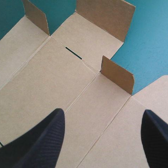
Work out how far the gripper fingertips are from the box located at (42, 81). In centimetres, please. No need to be exact. Tell me briefly.
That's about 36 cm.
